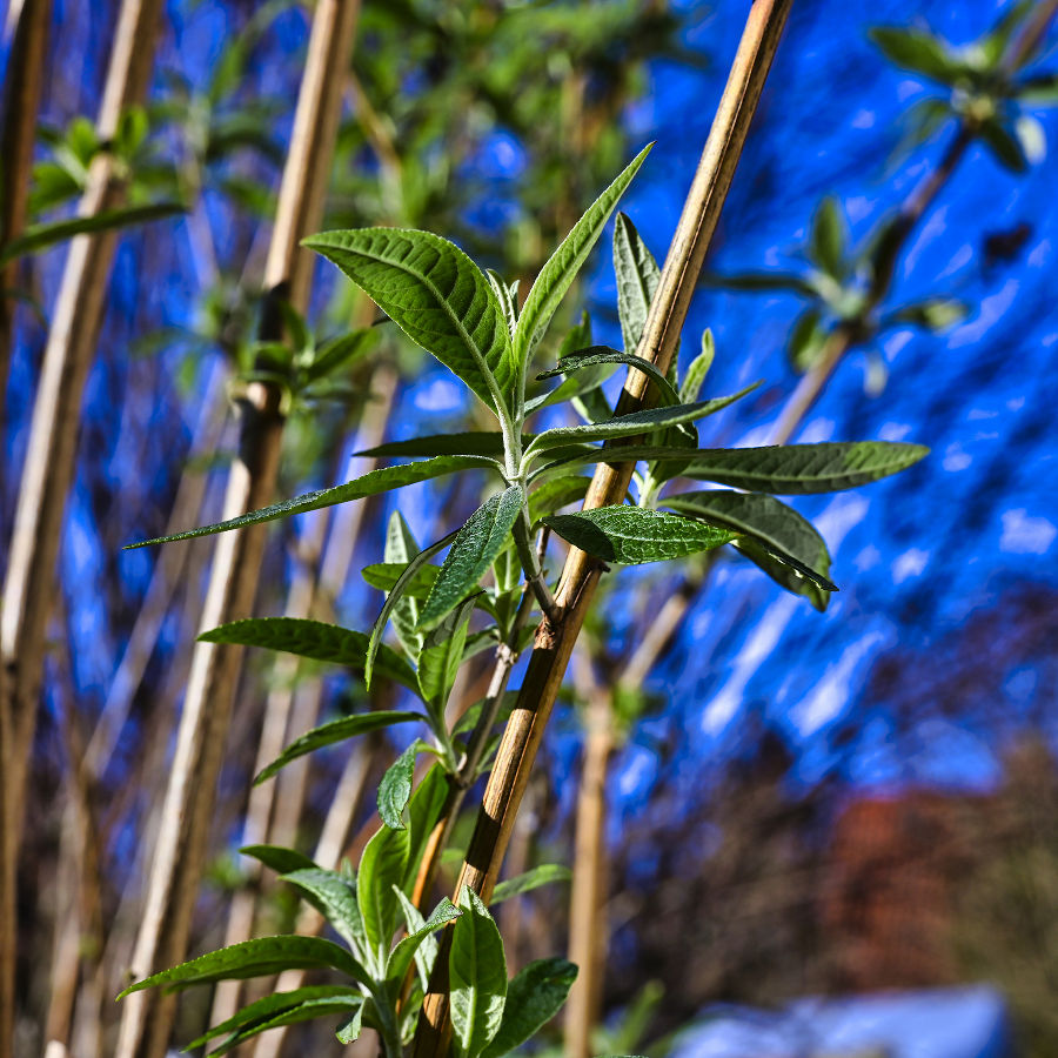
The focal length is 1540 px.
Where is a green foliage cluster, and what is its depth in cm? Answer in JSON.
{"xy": [500, 600], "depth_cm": 33.7}
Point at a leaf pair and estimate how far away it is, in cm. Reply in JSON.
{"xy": [467, 298], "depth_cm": 30.8}
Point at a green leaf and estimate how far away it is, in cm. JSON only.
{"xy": [336, 495], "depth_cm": 29.1}
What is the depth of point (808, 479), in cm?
33.9
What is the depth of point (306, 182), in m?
0.503
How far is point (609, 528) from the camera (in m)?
0.298
